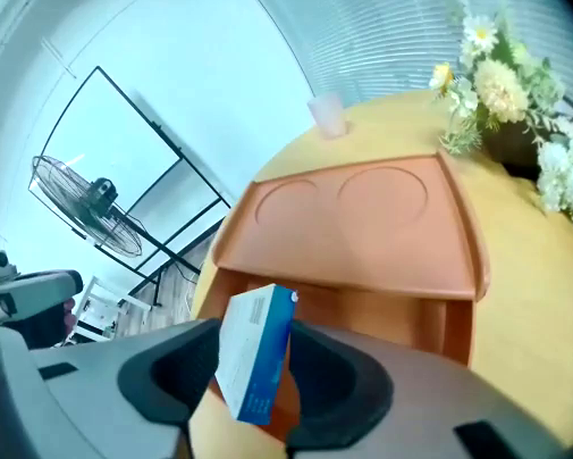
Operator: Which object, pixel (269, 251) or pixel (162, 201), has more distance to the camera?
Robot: Pixel (162, 201)
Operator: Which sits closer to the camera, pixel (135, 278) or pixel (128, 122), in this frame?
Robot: Pixel (128, 122)
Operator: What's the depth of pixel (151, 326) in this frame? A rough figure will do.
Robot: Approximately 138 centimeters
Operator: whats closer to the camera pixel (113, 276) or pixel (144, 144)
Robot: Pixel (144, 144)
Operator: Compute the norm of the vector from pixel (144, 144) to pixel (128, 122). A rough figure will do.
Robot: Approximately 20 centimeters
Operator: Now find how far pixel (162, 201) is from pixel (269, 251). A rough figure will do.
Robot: Approximately 183 centimeters
